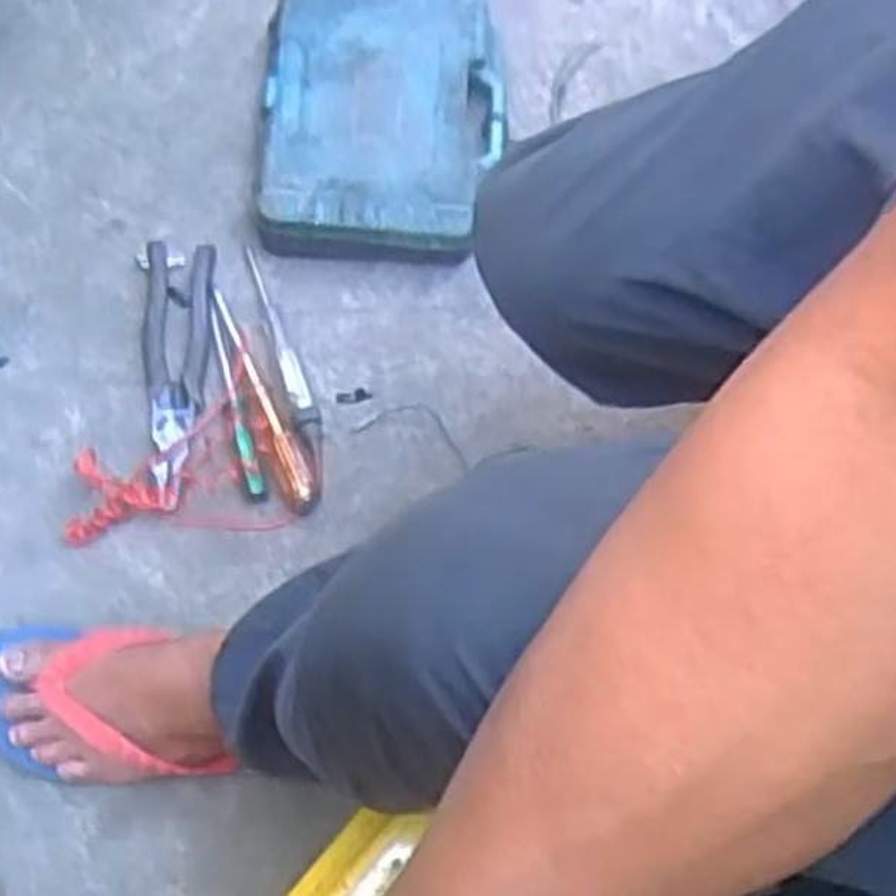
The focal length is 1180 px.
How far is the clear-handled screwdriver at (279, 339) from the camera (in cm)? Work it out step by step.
Edge pixels: (246, 251), (305, 410)
Actual size parallel to the image plane ≈ 13.1 cm
Size in the image = √((305 − 246)² + (410 − 251)²) = 170 px
Depth = focal length × actual size / size in the image = 1180 × 13.1 / 170 = 90.9 cm
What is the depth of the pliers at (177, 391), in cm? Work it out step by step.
Edge pixels: (170, 247), (170, 502)
Actual size parallel to the image plane ≈ 19.6 cm
Size in the image = 502 − 247 = 255 px
Depth = focal length × actual size / size in the image = 1180 × 19.6 / 255 = 90.7 cm
